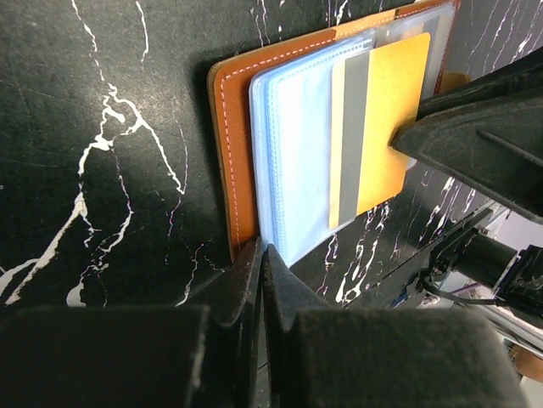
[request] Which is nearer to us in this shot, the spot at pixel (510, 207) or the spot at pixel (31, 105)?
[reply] the spot at pixel (31, 105)
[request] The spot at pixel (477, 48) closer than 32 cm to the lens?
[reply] yes
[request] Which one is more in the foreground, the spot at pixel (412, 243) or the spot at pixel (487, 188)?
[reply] the spot at pixel (487, 188)
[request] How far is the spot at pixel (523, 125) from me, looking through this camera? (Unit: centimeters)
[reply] 13.9 cm
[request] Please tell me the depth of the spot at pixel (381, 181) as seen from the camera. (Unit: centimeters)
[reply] 18.0 cm
